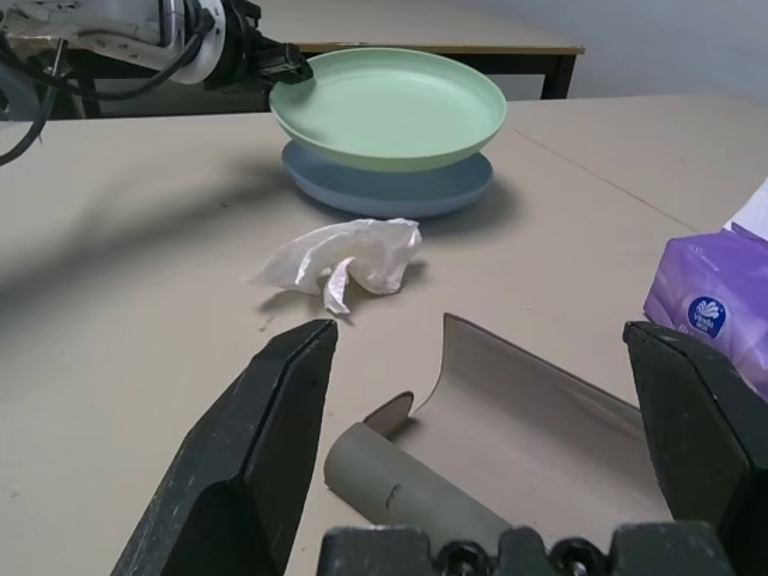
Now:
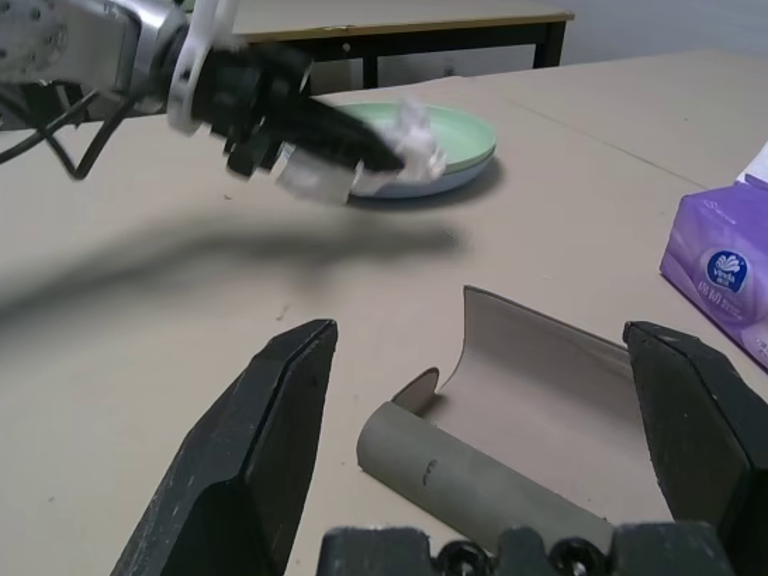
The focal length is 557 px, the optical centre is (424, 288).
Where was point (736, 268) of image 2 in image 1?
[715, 314]
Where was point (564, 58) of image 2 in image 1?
[572, 91]
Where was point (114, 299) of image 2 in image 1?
[100, 298]
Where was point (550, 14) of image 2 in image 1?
[561, 47]
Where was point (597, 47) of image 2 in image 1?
[604, 82]
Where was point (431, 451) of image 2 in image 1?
[397, 475]
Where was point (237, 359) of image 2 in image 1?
[215, 368]
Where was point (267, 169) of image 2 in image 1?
moved
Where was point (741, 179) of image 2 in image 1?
[728, 227]
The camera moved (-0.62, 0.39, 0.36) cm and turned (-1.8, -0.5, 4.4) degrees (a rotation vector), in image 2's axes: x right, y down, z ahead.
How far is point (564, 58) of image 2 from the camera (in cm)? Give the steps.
Same point in image 1: (572, 91)
Lens distortion: small
With the camera's turn undone = (572, 91) rotated by (1.8, 0.5, -4.4) degrees = (563, 59)
Disparity in x = 563 − 564 = -1 px, too small to triangulate
Depth ≈ 185.7 cm
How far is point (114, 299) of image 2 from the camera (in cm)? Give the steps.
Same point in image 1: (100, 298)
Lens distortion: small
With the camera's turn undone = (100, 298) rotated by (1.8, 0.5, -4.4) degrees = (108, 305)
Disparity in x = 108 − 114 = -6 px, too small to triangulate
Depth ≈ 32.0 cm
